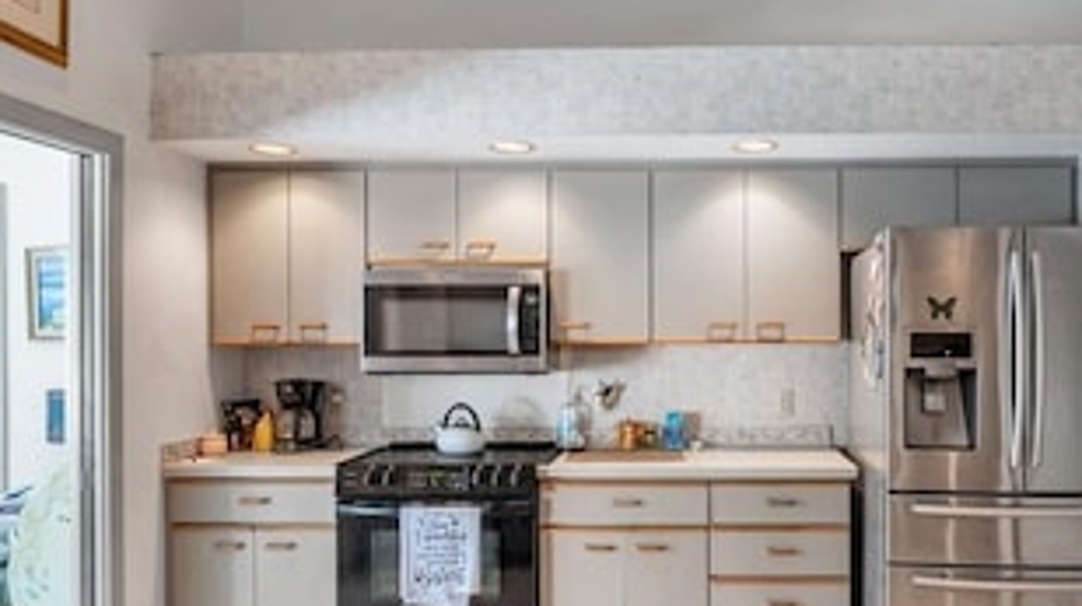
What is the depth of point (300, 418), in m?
4.094
